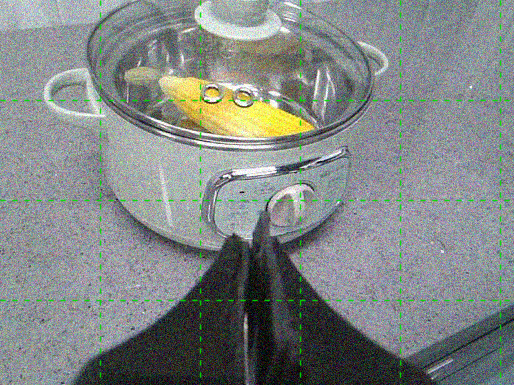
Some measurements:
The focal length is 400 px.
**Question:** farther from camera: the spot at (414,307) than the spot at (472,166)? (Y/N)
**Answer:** N.

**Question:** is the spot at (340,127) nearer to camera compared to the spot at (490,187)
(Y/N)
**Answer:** Y.

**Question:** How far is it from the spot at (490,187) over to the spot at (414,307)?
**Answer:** 7.8 inches.

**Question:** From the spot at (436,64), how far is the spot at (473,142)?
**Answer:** 8.1 inches.

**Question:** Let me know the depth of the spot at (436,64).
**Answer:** 25.7 inches.

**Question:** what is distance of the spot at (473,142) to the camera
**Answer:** 20.1 inches.

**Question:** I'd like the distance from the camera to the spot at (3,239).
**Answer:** 13.9 inches.

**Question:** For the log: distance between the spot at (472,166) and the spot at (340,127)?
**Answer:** 10.8 inches.

